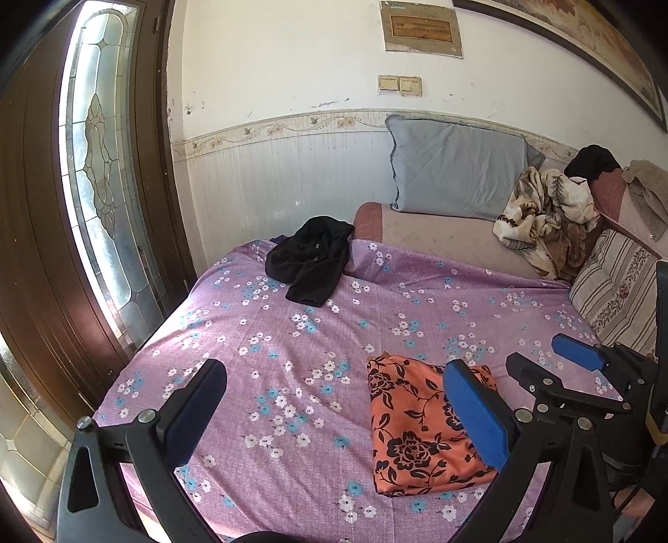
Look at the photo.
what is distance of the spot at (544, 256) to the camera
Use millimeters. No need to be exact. roughly 682 mm
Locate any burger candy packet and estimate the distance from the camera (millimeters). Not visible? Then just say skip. skip
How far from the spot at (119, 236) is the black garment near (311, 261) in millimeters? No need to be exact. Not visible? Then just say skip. roughly 776 mm
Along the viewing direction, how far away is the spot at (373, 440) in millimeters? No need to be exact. roughly 326 mm
